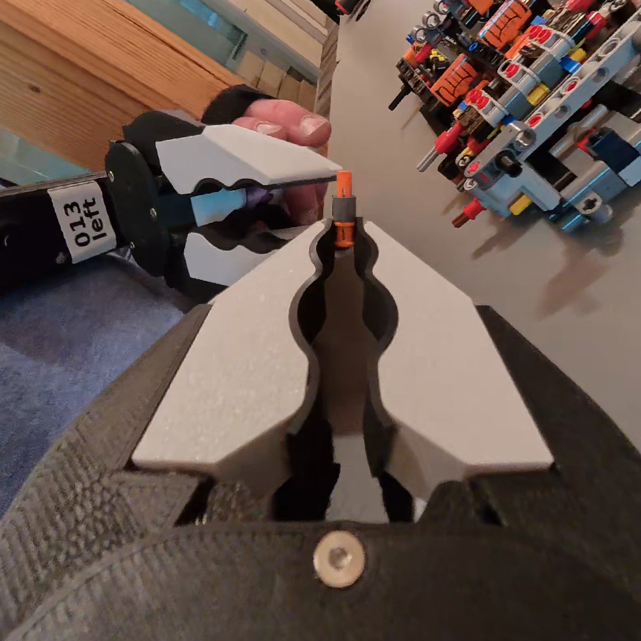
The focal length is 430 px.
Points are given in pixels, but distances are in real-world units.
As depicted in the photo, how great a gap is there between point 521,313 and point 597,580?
123mm

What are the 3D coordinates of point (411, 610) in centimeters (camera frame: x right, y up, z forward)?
(1.0, -3.0, 5.0)

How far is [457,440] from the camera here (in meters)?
0.069

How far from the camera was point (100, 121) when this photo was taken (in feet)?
1.761

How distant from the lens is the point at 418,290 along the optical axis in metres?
0.097

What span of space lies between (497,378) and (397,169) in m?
0.240

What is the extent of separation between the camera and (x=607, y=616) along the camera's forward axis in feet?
0.158

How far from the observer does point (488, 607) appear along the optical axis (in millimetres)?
49

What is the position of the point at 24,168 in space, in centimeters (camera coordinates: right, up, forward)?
(-190.1, 101.1, 279.2)

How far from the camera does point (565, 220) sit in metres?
0.144

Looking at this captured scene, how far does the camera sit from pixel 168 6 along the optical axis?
372.1 cm

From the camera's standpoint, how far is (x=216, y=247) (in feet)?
0.631

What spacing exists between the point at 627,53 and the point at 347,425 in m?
0.199

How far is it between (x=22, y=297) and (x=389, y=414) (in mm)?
220

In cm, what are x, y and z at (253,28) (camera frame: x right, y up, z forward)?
(-63.7, 285.2, 385.0)

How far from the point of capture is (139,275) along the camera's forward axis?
11.05 inches
